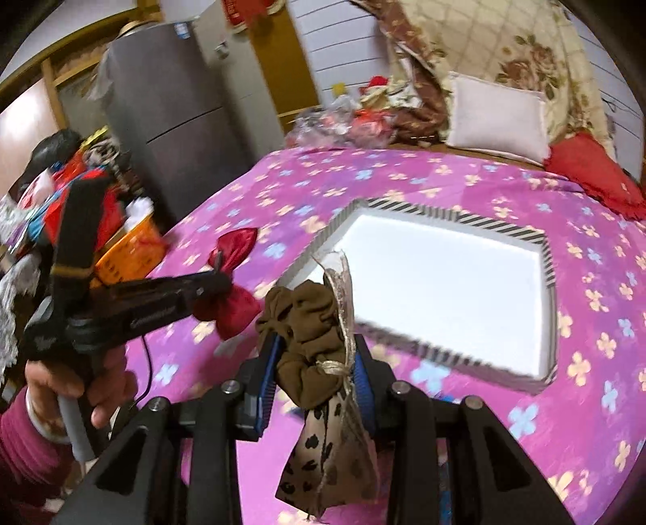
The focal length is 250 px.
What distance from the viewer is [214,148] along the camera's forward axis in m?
1.231

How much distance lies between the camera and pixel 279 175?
0.707 metres

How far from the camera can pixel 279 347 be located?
0.115 m

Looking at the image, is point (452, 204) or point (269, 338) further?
point (452, 204)

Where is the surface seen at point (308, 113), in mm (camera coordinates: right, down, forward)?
(-12, -673, 861)

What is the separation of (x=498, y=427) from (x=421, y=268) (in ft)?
0.907

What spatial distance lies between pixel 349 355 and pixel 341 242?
0.291 metres

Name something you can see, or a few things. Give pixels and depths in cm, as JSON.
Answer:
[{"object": "orange basket", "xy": [133, 246], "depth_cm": 47.1}, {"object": "grey refrigerator", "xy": [169, 101], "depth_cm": 89.6}, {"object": "brown leopard-print scrunchie bow", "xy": [311, 323], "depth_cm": 12.4}]

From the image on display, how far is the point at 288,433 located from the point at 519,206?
523 mm

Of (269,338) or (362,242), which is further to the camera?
(362,242)

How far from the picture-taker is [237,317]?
0.209 m

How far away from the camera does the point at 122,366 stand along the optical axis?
0.439ft

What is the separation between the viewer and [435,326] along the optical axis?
24.0cm

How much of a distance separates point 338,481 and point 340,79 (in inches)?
54.96

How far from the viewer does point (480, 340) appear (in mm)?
209

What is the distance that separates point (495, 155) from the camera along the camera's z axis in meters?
0.585

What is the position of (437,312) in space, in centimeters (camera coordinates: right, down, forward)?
(14.2, 4.1, 25.1)

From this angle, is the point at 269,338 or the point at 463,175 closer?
the point at 269,338
